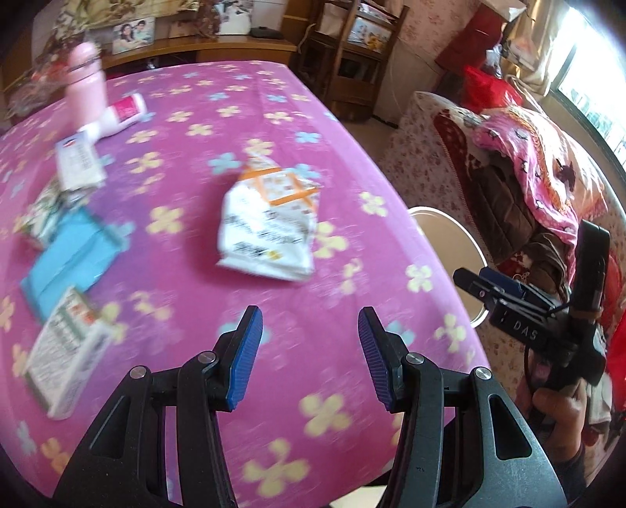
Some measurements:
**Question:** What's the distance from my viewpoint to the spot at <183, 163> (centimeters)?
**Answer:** 24.6 centimeters

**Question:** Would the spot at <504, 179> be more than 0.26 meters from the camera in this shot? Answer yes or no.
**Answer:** Yes

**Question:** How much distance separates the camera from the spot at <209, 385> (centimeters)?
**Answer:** 6.7 centimeters

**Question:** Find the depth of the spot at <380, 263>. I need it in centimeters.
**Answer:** 24.3 centimeters

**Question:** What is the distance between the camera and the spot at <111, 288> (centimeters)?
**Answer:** 15.3 centimeters

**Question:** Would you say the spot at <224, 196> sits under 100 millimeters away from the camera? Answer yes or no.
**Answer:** No

